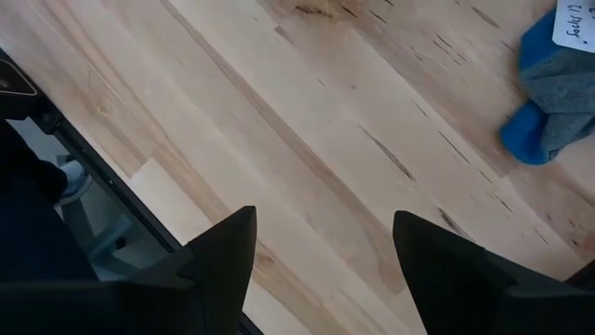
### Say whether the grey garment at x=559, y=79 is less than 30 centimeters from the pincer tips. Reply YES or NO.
YES

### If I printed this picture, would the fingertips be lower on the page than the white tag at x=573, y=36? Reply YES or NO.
YES

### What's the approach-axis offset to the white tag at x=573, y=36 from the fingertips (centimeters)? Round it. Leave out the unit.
11

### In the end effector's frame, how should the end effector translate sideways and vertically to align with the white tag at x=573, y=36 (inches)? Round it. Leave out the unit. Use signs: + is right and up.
+6, +3

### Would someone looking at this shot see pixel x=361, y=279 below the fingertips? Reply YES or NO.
YES

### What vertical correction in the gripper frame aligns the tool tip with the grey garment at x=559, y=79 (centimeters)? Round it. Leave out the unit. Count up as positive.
+4

